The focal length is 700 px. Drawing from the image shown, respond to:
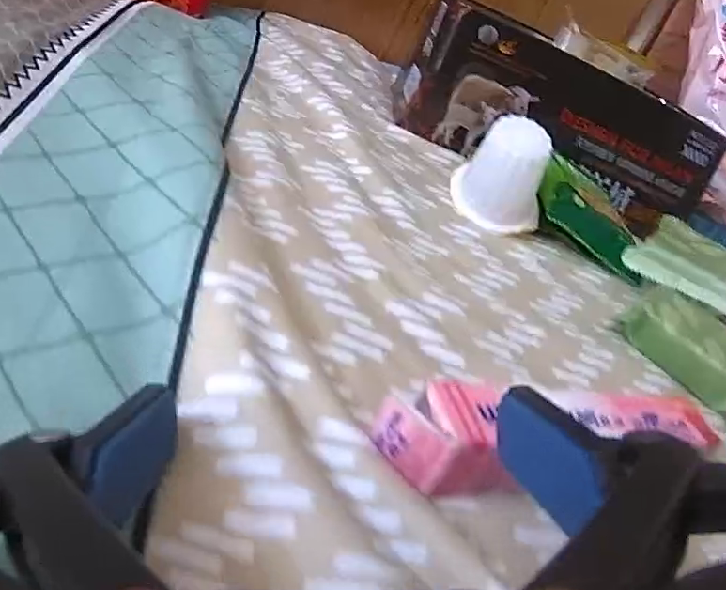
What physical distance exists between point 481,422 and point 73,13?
0.29m

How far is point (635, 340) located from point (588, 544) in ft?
0.76

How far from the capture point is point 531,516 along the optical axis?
0.18 metres

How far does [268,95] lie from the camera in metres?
0.35

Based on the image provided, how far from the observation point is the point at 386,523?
156 mm

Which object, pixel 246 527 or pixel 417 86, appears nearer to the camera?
pixel 246 527

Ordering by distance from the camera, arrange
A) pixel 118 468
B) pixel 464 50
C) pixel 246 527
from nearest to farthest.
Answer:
pixel 118 468 → pixel 246 527 → pixel 464 50

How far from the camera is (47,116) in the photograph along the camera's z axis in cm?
23.3

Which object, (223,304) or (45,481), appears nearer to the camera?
(45,481)

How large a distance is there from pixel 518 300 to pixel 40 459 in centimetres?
21.8

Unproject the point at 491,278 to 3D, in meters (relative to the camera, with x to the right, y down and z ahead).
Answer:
(0.053, -0.006, 0.286)

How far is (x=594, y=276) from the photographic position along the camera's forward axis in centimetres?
33.4

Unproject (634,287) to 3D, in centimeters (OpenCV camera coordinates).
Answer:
(14.2, -0.2, 34.7)

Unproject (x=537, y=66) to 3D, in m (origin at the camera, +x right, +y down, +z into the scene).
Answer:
(0.100, -0.128, 0.373)

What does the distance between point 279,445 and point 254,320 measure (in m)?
0.04

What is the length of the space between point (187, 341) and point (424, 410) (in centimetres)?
6.3

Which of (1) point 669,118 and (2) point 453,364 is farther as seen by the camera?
(1) point 669,118

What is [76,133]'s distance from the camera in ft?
0.76

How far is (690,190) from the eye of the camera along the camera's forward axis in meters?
0.41

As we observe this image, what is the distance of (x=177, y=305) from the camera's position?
18.6cm

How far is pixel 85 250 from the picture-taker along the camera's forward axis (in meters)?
0.19

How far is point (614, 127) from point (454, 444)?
11.45 inches

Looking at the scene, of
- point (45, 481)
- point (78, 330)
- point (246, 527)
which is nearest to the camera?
point (45, 481)
